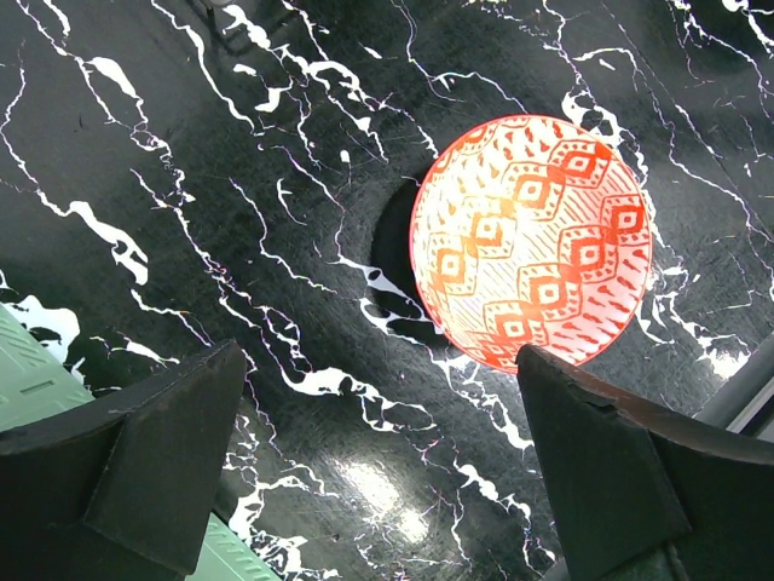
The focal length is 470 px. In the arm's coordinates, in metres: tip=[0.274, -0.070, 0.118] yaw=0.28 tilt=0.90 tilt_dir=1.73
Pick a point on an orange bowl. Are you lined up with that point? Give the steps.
Orange bowl: at (530, 235)
Spot straight below the gripper: (354, 335)
Offset right in the picture ≈ 0.095 m
Offset up in the picture ≈ 0.056 m
Picture right, in the arm's axes = (cos(yaw), sin(yaw)) = (cos(0.28), sin(0.28)) = (0.961, 0.276)
Picture up, in the arm's axes = (-sin(yaw), cos(yaw)) = (-0.276, 0.961)
Move = offset right × picture right + offset up × picture up = 0.095 × (0.961, 0.276) + 0.056 × (-0.276, 0.961) = (0.076, 0.080) m
Target = tip + move = (0.274, -0.070) + (0.076, 0.080) = (0.350, 0.010) m
Length of the move = √(0.076² + 0.080²) = 0.110 m
Lined up (within 0.02 m)? 0.110 ≥ 0.02, so no
